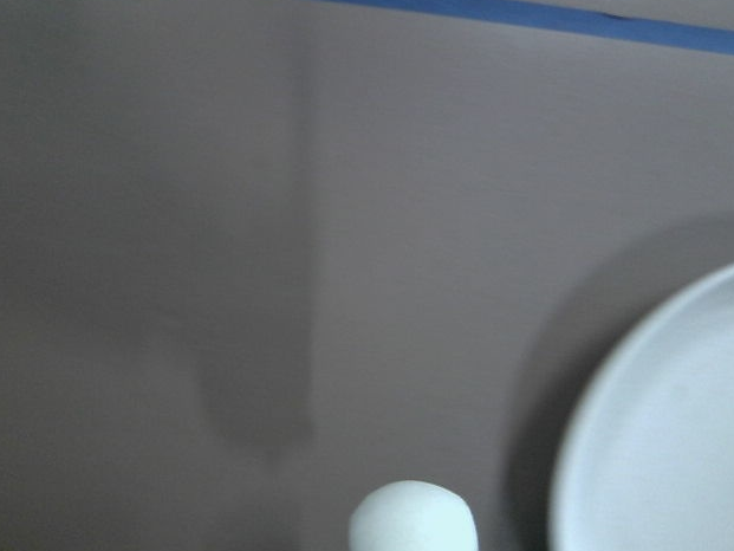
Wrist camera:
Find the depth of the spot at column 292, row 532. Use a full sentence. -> Along the camera's viewing axis, the spot at column 292, row 532 is 0.232m out.
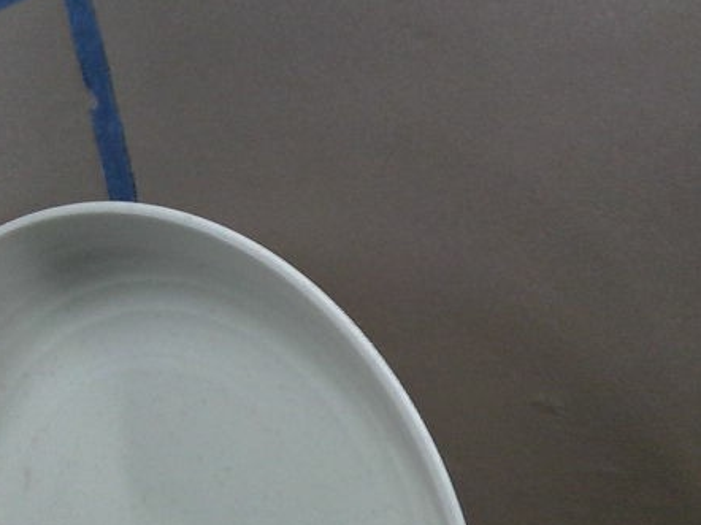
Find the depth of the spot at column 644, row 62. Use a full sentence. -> Along the camera's viewing axis, the spot at column 644, row 62 is 0.177m out.
